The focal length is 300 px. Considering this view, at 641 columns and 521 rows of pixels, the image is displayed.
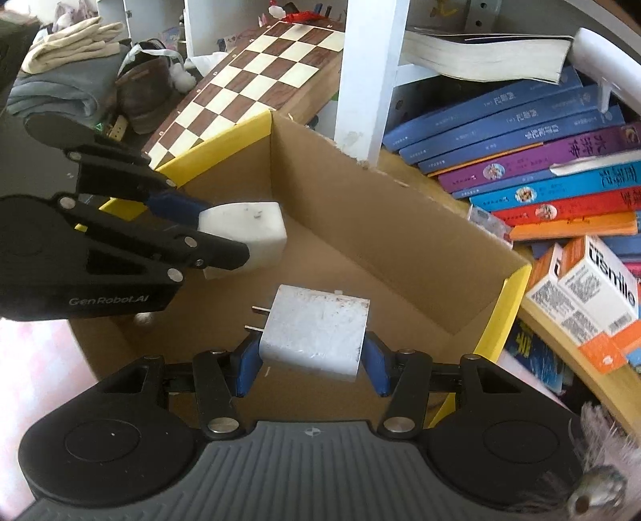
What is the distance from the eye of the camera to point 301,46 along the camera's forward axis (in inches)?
10.23

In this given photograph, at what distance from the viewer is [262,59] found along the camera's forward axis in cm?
27.3

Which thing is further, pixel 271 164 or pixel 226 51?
pixel 226 51

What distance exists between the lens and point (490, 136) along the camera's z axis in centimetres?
22.5

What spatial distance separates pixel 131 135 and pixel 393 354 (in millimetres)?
413

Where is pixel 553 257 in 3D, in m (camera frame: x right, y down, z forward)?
(0.223, -0.008, 0.209)

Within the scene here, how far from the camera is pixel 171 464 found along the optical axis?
0.04 meters

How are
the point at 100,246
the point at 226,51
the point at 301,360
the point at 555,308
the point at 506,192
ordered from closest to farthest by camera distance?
the point at 100,246, the point at 301,360, the point at 555,308, the point at 506,192, the point at 226,51

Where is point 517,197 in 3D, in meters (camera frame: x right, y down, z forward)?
(0.201, -0.068, 0.236)

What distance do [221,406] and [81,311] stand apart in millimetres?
62

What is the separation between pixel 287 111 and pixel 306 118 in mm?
35

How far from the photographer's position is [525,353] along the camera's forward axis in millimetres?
302

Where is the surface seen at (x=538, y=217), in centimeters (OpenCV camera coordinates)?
(22.4, -4.9, 23.0)

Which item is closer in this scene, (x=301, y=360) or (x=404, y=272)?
(x=301, y=360)

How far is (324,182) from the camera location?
0.24m

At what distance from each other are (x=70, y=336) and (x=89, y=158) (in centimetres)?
21.5

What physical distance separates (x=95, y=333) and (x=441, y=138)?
0.34 m

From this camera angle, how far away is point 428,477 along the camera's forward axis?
4.0 cm

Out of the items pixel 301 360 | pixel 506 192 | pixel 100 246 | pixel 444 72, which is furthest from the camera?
pixel 506 192

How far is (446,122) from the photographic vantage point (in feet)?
0.82

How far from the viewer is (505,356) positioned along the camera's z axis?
0.24m

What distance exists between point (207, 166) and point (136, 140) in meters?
0.21
